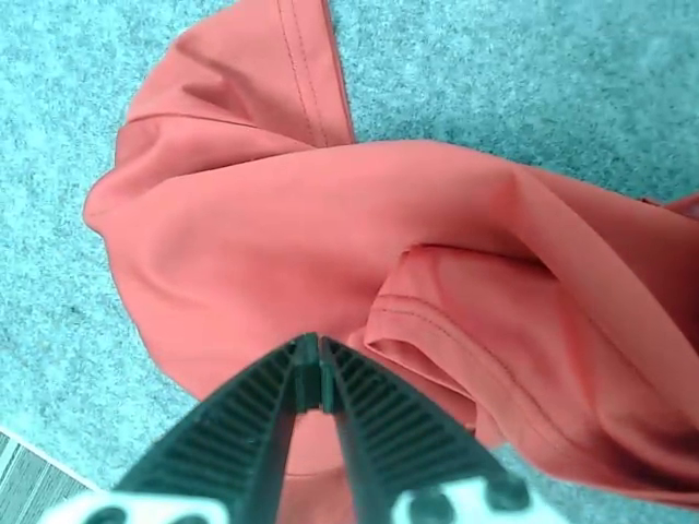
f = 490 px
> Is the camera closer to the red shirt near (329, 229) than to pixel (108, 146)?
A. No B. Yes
B.
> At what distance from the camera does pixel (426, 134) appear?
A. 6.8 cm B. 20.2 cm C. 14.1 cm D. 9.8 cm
B.
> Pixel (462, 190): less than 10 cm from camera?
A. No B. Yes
A.
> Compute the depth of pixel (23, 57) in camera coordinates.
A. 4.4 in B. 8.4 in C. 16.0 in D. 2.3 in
B.
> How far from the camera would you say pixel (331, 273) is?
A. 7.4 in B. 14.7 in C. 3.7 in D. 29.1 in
A.
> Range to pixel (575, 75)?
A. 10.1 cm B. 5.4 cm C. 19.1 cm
C.
